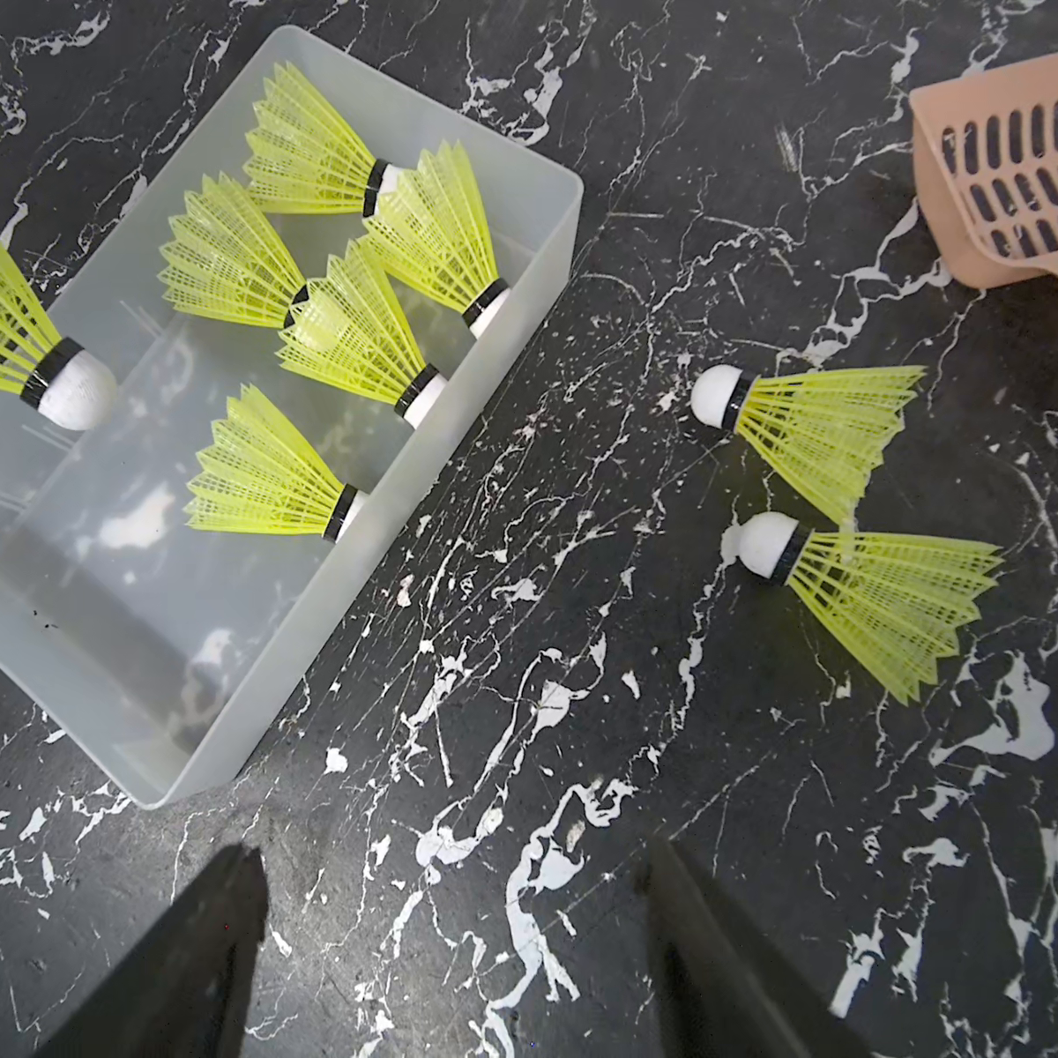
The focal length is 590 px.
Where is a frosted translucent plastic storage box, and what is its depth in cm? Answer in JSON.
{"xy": [157, 629], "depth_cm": 28.4}
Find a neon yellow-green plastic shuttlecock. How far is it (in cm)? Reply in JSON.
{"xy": [234, 277], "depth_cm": 26.9}
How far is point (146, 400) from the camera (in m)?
0.310
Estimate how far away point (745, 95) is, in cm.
31.6
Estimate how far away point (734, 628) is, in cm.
26.0
